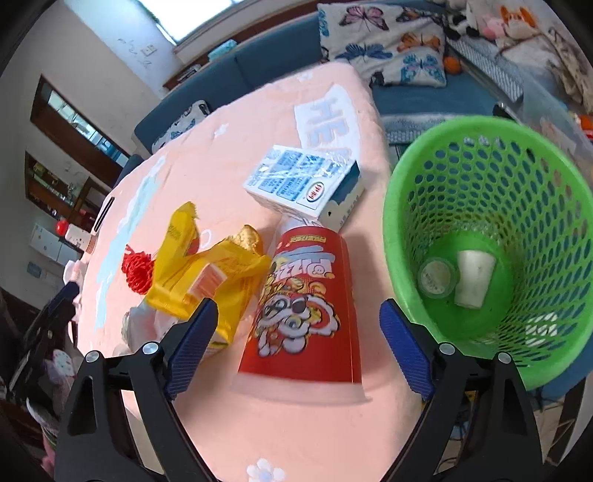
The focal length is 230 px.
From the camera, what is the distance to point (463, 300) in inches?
11.06

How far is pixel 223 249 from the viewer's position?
0.655 feet

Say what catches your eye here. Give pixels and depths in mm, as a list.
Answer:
- yellow wrapper (208, 267): 164 mm
- green basket (493, 237): 290 mm
- red paper cup (302, 308): 119 mm
- white-blue carton (304, 185): 194 mm

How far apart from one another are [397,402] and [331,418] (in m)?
0.052

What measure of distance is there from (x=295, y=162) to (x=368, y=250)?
0.352 ft

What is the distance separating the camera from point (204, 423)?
170 mm

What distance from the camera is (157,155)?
594 millimetres

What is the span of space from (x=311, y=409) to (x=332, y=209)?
16.7cm

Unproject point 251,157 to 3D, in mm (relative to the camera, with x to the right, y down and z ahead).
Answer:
(-71, -123, 326)

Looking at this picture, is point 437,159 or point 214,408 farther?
point 437,159

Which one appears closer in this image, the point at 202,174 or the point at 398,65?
the point at 202,174

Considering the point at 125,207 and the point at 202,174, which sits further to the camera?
the point at 125,207

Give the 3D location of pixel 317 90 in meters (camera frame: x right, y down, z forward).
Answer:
(0.034, -0.265, 0.344)

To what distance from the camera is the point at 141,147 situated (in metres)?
1.443

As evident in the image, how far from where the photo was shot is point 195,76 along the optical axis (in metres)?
1.028

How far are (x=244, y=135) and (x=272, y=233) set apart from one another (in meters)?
0.229

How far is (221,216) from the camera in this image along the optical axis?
0.961 ft

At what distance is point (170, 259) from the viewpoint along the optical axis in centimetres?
15.6
